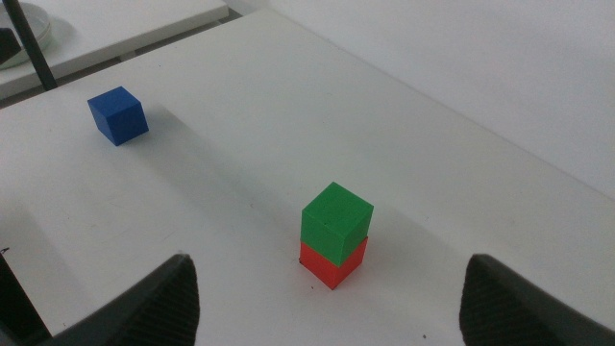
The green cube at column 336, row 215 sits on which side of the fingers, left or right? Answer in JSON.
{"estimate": "right"}
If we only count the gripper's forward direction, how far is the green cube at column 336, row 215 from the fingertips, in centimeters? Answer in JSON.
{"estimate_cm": 27.1}
